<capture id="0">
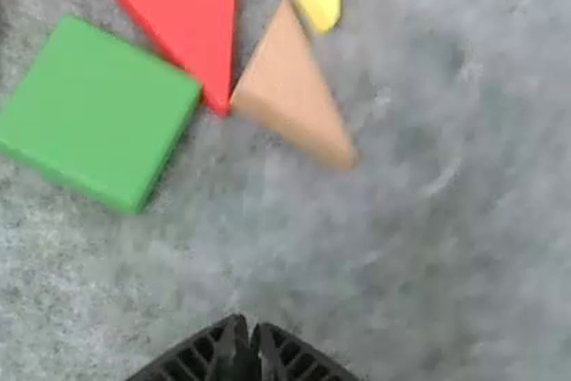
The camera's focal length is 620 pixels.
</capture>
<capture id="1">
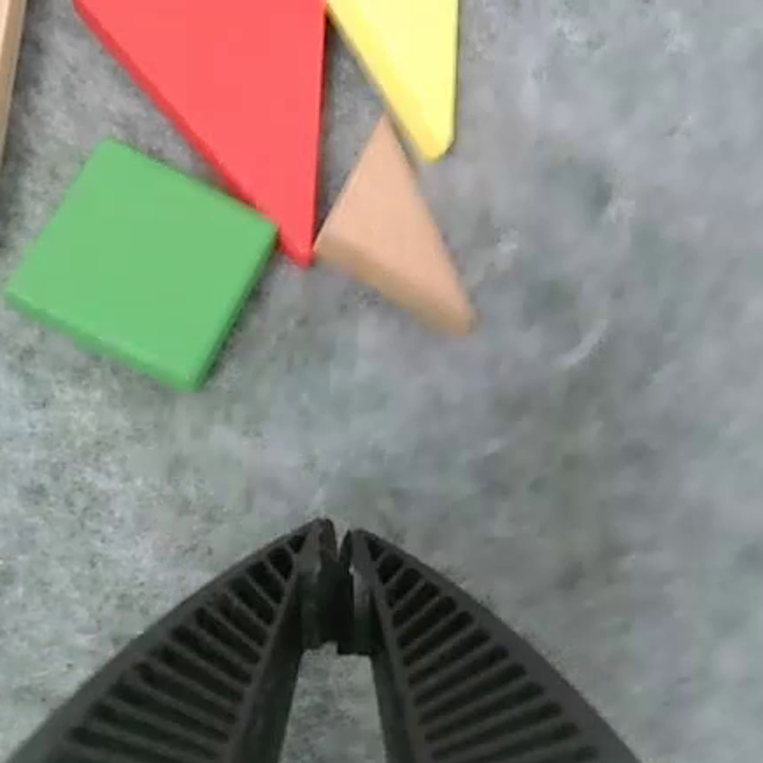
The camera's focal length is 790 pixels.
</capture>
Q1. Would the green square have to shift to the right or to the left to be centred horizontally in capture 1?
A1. right

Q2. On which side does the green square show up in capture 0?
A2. left

